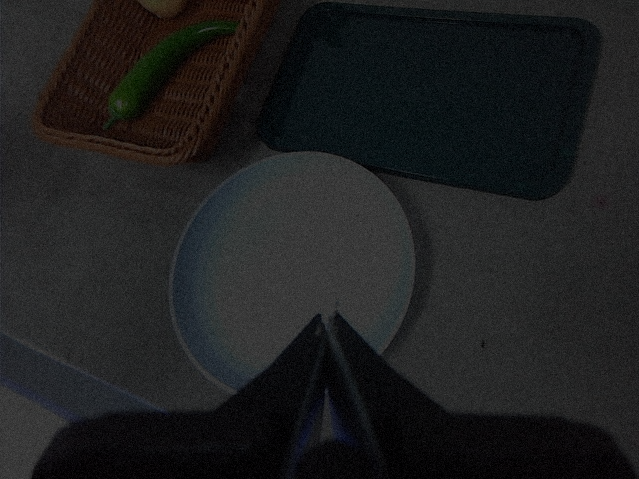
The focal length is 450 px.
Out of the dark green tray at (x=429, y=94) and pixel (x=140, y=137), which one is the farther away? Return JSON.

{"answer": "pixel (x=140, y=137)"}

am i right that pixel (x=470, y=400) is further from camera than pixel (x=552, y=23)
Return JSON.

{"answer": false}

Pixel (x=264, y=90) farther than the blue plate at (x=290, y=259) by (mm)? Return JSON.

{"answer_mm": 66}

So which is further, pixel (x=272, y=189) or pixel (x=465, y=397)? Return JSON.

{"answer": "pixel (x=272, y=189)"}

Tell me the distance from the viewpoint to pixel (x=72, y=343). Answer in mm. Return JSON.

{"answer_mm": 402}

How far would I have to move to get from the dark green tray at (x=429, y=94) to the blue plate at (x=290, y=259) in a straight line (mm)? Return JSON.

{"answer_mm": 185}

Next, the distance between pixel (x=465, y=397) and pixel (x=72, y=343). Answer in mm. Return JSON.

{"answer_mm": 334}

